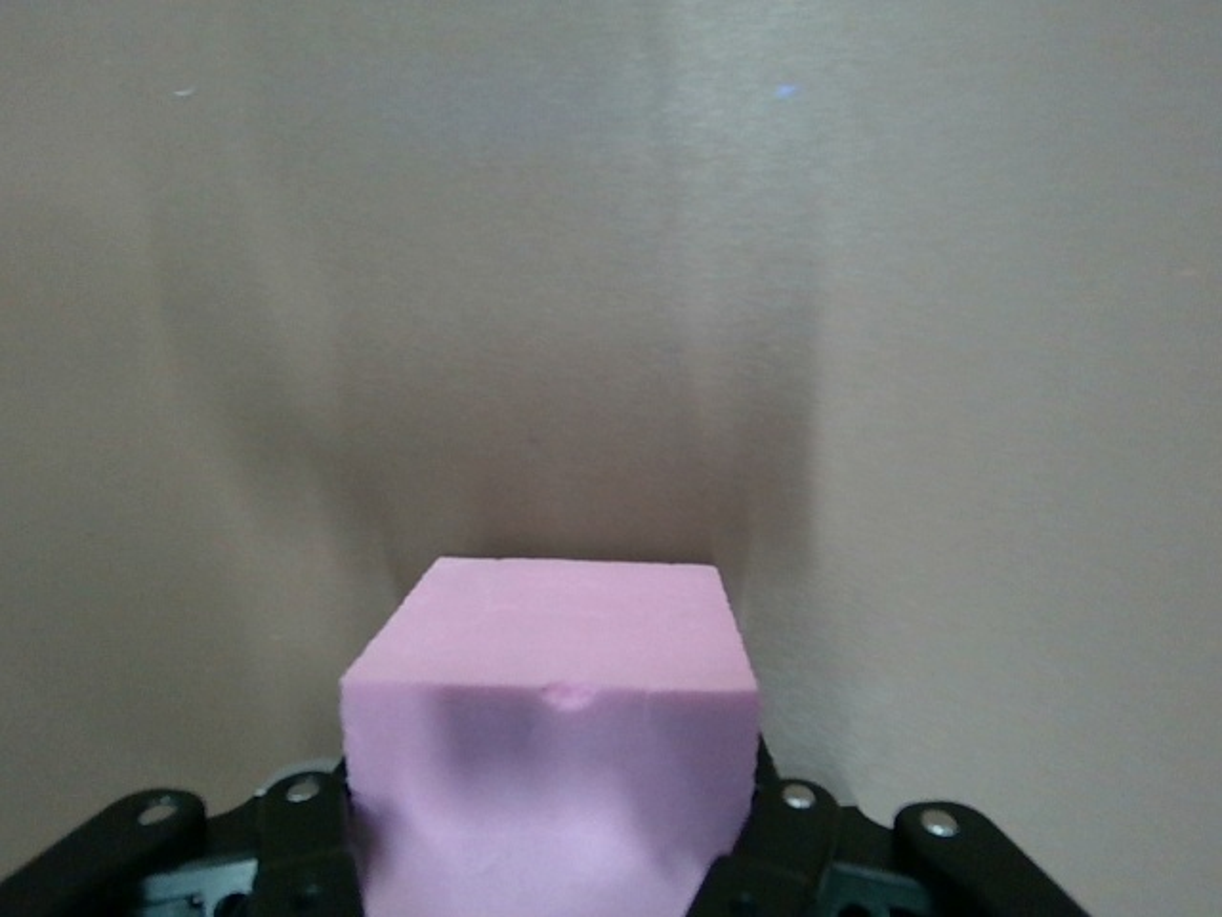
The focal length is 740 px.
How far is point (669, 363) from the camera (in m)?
0.162
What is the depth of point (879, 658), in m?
0.171
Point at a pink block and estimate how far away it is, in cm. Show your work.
Location: (554, 715)
Edge pixels: (346, 737), (755, 737)
Apparent span = 755 - 346 = 409 px
Actual span ≈ 6.3 cm
Depth = focal length × actual span / apparent span = 740 × 6.3 / 409 = 11.4 cm
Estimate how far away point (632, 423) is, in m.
0.165
